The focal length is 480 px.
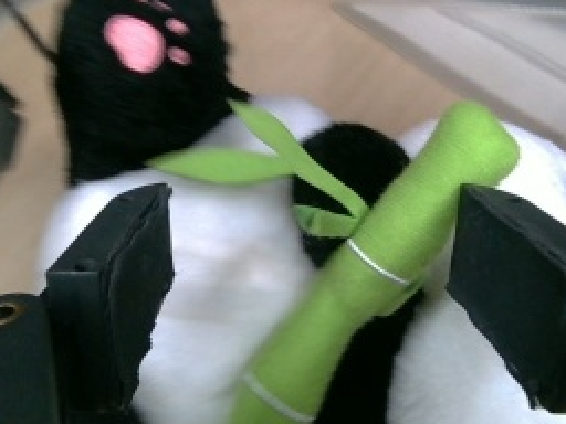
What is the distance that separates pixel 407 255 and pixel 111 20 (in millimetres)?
88

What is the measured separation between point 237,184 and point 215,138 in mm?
15

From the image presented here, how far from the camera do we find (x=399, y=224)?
0.103 m

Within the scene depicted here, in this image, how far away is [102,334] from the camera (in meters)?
0.068

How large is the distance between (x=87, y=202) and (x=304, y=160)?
0.060 m

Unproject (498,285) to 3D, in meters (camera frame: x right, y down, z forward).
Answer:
(0.035, 0.012, 0.079)

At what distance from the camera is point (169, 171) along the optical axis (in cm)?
12.4

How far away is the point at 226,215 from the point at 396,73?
183mm

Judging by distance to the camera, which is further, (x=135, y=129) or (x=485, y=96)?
(x=485, y=96)

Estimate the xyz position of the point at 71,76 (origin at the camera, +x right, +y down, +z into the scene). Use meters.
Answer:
(-0.053, -0.034, 0.118)

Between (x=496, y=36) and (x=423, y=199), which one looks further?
(x=496, y=36)

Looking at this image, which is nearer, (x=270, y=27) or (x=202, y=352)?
(x=202, y=352)

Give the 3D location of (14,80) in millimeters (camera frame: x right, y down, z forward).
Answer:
(-79, -38, 136)

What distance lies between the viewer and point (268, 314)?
0.396 feet

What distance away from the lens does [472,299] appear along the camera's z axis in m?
0.086

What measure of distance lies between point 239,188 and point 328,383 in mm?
53

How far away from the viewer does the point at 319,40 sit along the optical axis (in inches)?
10.84

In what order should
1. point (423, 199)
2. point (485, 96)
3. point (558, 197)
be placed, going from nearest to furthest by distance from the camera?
point (423, 199) → point (558, 197) → point (485, 96)

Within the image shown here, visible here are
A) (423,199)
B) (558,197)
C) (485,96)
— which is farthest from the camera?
(485,96)

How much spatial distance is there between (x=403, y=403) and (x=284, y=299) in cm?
4.3

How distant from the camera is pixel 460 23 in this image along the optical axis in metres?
0.280

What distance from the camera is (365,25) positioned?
0.914 feet

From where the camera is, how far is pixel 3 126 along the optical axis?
137mm
